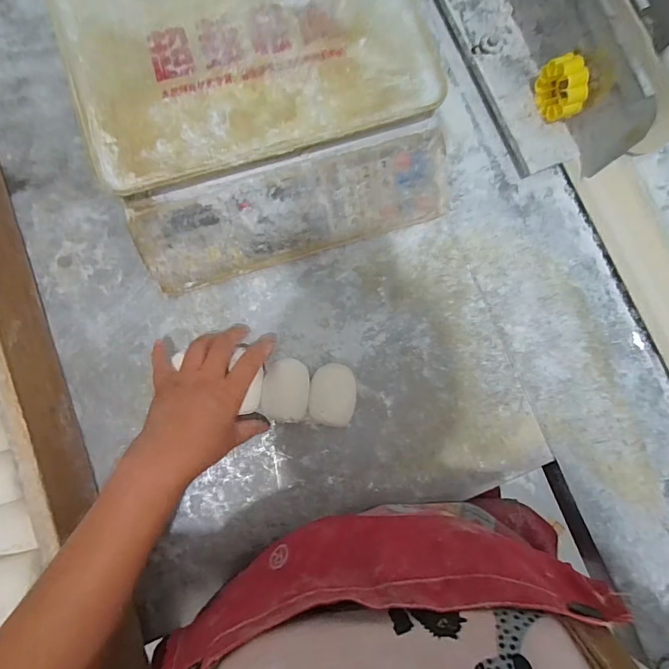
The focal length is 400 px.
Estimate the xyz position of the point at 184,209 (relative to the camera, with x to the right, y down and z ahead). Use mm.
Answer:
(-145, -121, 387)

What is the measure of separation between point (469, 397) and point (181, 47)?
45.9 centimetres

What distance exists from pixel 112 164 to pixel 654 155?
2.032 ft

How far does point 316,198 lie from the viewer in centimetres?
41.2

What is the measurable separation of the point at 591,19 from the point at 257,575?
2.056ft

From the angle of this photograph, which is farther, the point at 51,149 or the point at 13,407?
the point at 51,149

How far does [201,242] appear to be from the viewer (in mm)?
410

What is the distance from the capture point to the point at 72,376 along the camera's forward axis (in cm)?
43.4

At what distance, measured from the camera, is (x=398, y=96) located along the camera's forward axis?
378mm

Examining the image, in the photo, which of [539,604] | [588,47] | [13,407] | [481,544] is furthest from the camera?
[588,47]

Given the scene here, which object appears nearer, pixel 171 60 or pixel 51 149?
pixel 171 60

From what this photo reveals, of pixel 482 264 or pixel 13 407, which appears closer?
pixel 13 407

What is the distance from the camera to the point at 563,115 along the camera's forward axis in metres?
0.46

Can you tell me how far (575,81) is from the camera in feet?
1.41

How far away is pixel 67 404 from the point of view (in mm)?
422

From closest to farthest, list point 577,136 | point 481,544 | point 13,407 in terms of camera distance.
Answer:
point 481,544 < point 13,407 < point 577,136

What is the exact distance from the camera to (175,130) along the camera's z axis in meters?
0.37

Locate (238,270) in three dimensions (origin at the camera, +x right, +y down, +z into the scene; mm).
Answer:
(-105, -70, 439)

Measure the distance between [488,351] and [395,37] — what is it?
1.092 feet

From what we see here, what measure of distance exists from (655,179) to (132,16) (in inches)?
24.10

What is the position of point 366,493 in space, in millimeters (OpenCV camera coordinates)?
(35, 173, 435)

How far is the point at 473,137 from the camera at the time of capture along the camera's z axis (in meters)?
0.49

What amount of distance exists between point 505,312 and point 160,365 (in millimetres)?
377
